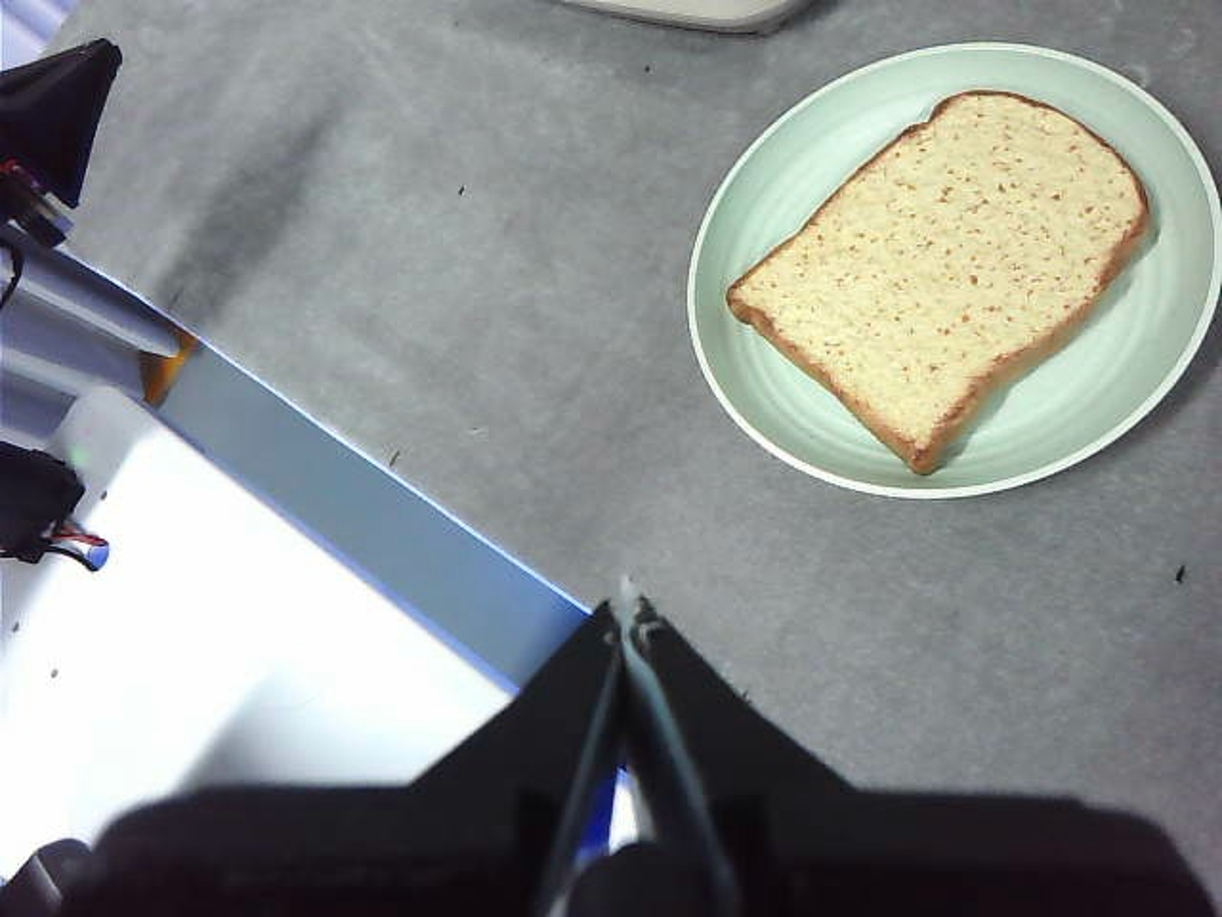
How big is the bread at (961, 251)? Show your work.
Physical size ≈ 14.1 cm
Edges: (824, 385), (1087, 130)
Size in the image = √((1087 − 824)² + (385 − 130)²) = 366 px
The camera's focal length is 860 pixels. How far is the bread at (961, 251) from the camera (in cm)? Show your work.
Depth = focal length × physical size / size in the image = 860 × 14.1 / 366 = 33.1 cm
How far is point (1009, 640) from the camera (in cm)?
31.2
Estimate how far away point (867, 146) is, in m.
0.383
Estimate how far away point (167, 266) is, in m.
0.559
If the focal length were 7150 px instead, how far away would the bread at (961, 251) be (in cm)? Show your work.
Depth = focal length × physical size / size in the image = 7150 × 14.1 / 366 = 275.5 cm
